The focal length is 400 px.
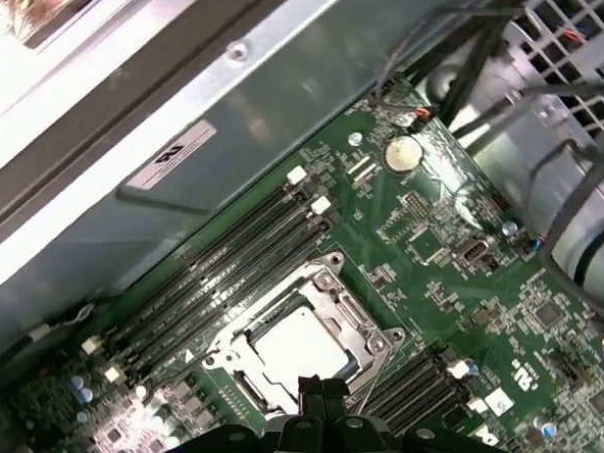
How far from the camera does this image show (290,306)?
9.02 inches

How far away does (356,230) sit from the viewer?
232 mm

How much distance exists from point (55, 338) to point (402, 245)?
20.1cm

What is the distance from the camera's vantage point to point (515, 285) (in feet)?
0.750

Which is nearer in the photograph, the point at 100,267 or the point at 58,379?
the point at 100,267

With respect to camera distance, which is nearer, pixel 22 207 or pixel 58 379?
pixel 22 207

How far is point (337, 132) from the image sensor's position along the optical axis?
23.3 cm

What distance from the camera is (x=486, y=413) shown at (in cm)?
22.8

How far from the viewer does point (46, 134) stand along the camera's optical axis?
0.277 ft

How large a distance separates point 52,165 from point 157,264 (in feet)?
0.522

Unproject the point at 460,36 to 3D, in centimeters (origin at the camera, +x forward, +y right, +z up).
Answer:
(24.5, 9.5, 11.4)

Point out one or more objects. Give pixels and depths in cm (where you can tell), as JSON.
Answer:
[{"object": "white label", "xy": [172, 154]}, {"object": "coin battery", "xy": [402, 154], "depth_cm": 22.5}, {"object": "small white tag", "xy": [499, 401], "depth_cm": 22.8}]

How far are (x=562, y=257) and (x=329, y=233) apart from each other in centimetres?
14.1

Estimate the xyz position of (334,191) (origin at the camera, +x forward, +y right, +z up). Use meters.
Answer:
(0.233, 0.018, 0.020)

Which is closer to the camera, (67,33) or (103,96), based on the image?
(103,96)

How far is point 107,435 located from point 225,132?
0.205m

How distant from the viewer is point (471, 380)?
0.692ft

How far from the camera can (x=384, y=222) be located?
0.231m
